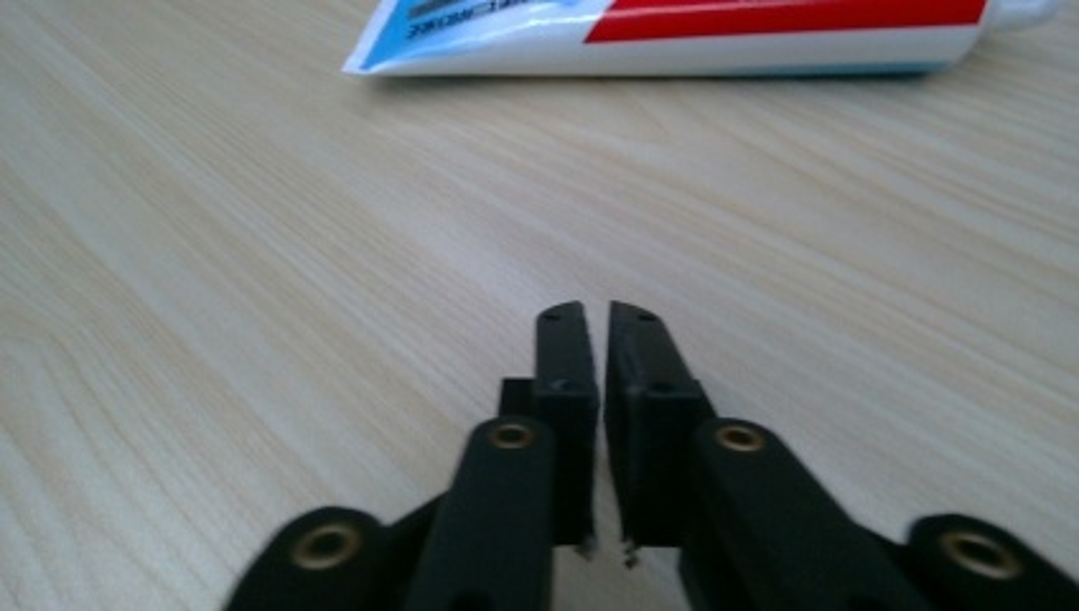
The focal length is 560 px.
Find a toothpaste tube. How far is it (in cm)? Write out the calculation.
Location: (428, 36)
Edge pixels: (362, 38), (978, 38)
Apparent size = 978 - 362 = 616 px
Actual size ≈ 18.7 cm
Distance from the camera = focal length · actual size / apparent size = 560 · 18.7 / 616 = 17.0 cm
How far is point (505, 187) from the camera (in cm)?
16.1
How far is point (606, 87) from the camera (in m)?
0.181
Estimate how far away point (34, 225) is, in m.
0.163
